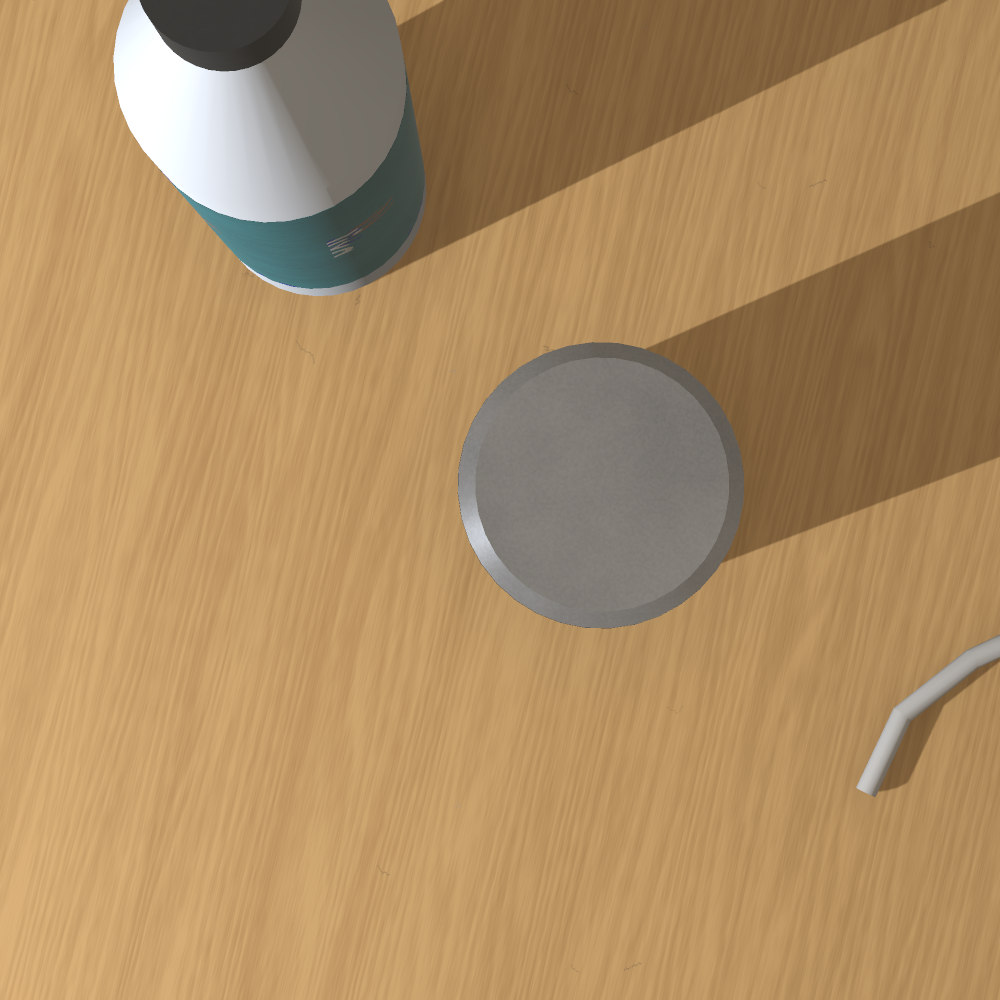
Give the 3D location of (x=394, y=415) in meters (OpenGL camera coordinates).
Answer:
(-0.032, 0.025, -0.514)

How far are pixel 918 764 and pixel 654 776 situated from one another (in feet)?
0.26

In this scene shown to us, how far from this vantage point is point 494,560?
39.2 centimetres

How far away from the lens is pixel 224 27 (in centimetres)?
32.1

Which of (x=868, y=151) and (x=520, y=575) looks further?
(x=868, y=151)

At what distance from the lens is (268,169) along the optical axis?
1.210 feet

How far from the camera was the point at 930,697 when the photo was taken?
506 millimetres

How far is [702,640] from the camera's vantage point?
512 mm

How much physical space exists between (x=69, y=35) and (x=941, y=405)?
0.934 feet

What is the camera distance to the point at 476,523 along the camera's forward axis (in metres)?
0.39

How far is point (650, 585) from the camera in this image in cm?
39.1

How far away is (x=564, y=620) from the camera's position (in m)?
0.39

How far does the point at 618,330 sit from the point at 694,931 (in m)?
0.18

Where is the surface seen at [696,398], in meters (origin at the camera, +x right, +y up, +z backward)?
(0.045, 0.023, -0.392)

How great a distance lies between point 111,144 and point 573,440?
20.5 centimetres

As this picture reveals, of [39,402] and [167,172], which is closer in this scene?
[167,172]

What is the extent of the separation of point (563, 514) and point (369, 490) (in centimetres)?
13.3

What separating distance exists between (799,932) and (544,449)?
0.20 metres

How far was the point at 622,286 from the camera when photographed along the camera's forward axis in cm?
51.5

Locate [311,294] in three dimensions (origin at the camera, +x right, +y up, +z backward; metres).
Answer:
(-0.056, 0.061, -0.512)

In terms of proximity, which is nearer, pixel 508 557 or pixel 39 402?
pixel 508 557
